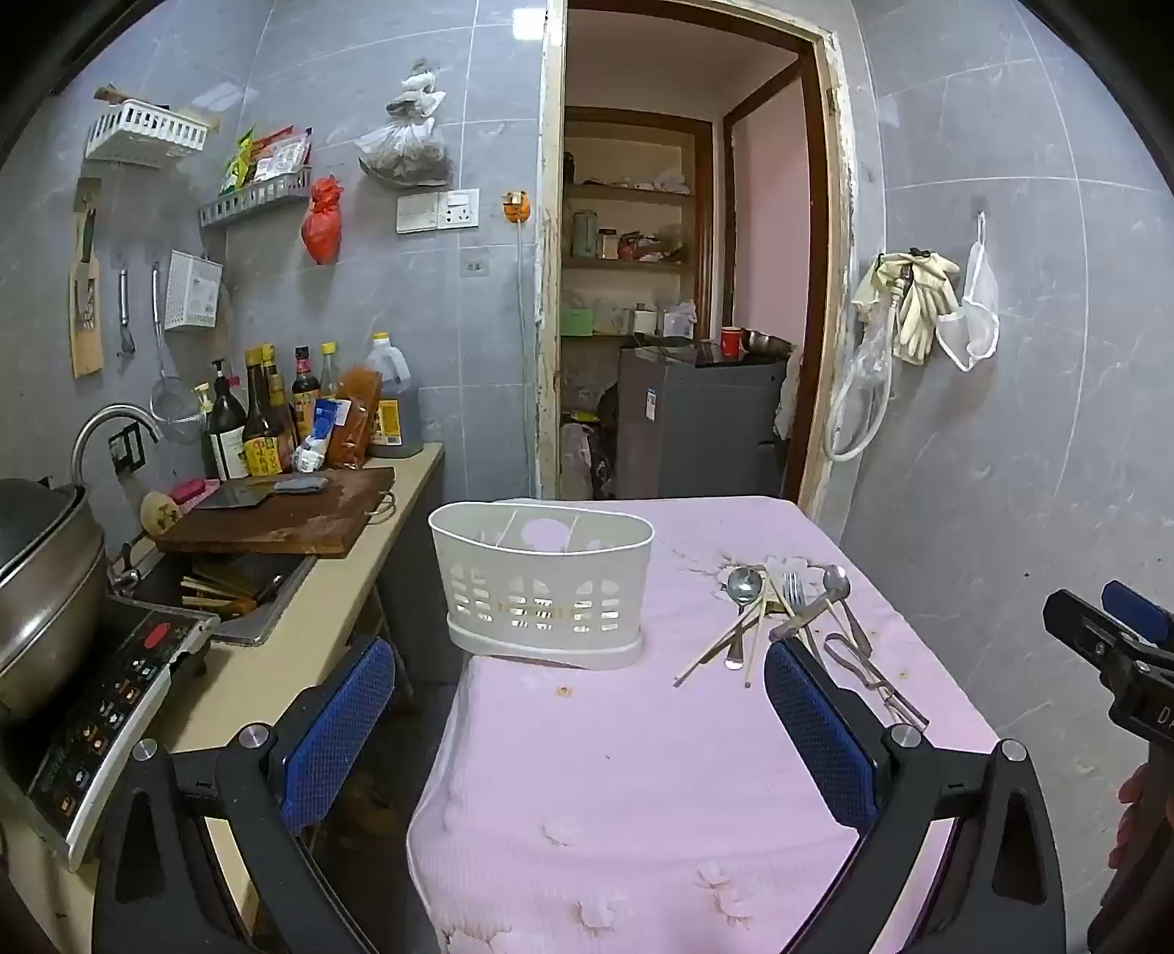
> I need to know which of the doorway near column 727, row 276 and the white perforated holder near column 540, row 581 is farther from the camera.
The doorway lies farther out.
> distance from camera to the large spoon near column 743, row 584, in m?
0.485 m, roughly.
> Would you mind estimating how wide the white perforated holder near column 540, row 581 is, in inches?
Looks like 6.7 in.
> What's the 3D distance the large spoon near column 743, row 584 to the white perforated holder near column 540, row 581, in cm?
The distance is about 25.8 cm.
